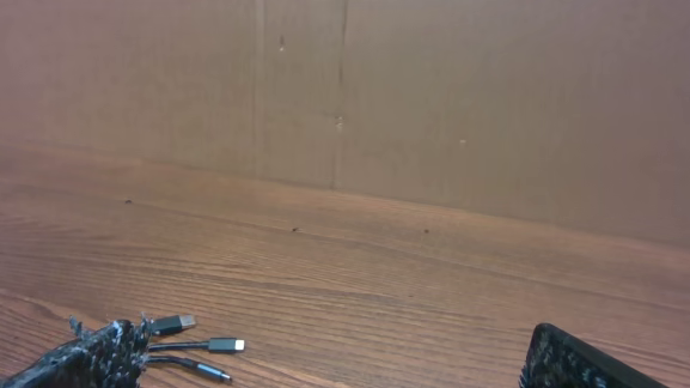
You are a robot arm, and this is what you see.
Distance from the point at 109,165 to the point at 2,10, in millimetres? 353
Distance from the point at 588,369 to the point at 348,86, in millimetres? 567
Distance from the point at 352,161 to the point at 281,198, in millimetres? 130
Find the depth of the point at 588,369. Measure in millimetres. 74
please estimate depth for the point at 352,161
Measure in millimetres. 643
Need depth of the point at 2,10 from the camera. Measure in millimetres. 718
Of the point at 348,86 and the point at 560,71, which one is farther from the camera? point at 348,86
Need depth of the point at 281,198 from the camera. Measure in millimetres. 623
